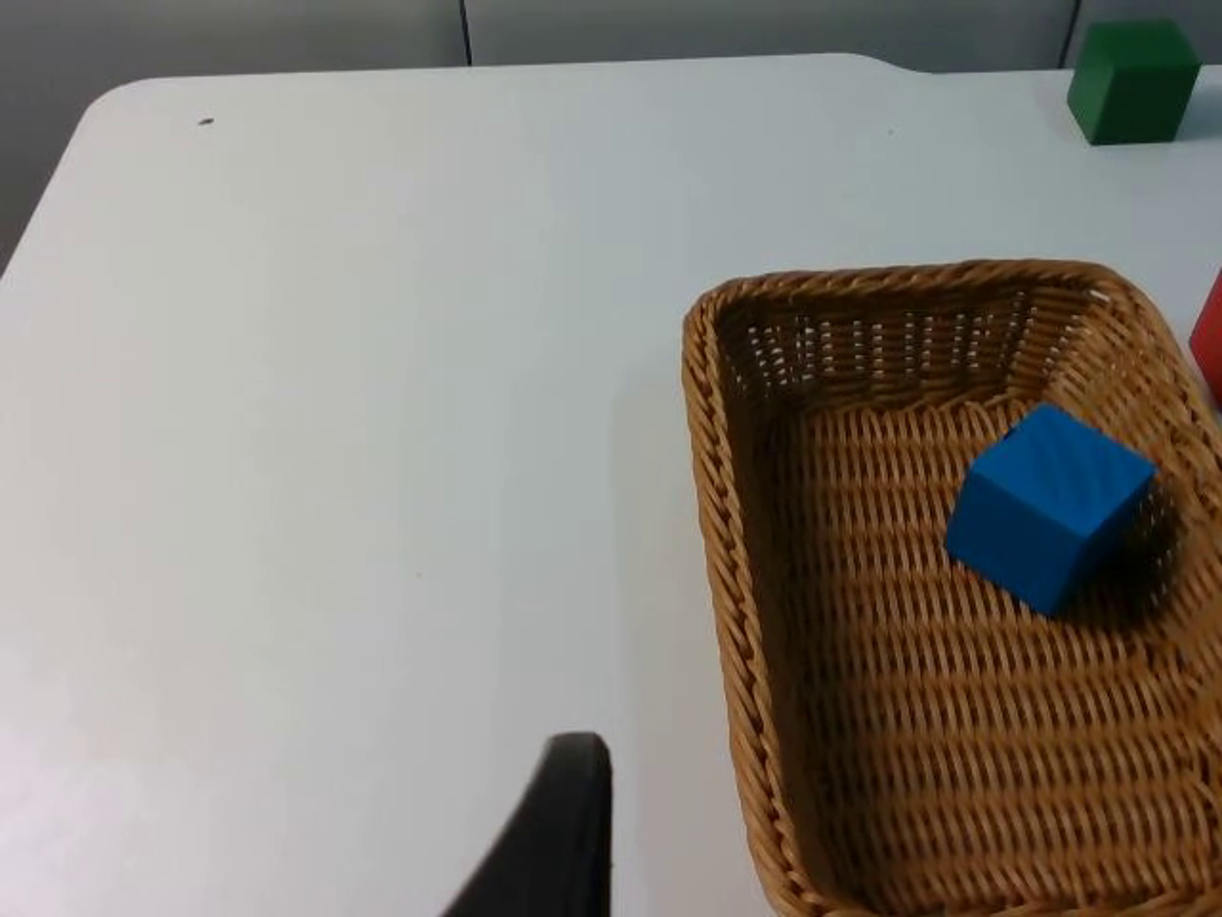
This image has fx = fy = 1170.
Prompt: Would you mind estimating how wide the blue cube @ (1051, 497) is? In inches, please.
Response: Just about 2.4 in.

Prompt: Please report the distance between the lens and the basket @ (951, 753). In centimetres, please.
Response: I'd say 42.4 cm.

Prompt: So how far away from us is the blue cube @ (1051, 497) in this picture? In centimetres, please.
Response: About 42.9 cm from the camera.

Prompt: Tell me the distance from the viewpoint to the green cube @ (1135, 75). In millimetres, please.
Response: It's roughly 651 mm from the lens.

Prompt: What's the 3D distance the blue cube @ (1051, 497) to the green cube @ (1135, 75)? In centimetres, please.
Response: Around 34.4 cm.

